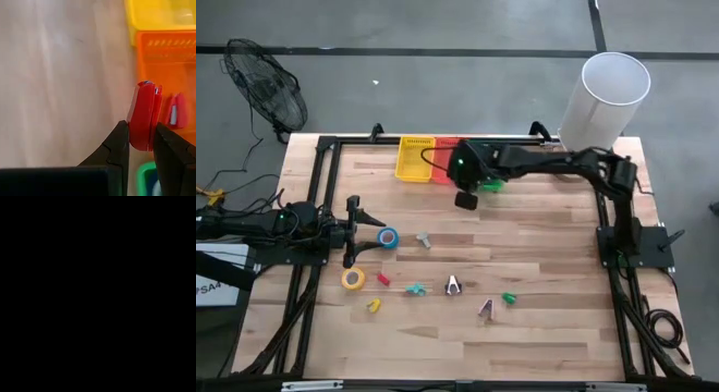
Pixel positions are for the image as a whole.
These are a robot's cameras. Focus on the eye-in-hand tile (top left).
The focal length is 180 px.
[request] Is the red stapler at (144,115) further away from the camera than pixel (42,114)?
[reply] no
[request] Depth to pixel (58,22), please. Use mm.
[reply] 212
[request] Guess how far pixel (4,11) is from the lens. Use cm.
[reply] 21.2
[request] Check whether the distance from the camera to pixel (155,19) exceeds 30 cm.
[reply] no
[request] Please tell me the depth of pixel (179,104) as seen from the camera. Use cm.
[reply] 18.3
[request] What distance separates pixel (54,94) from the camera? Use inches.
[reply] 7.7
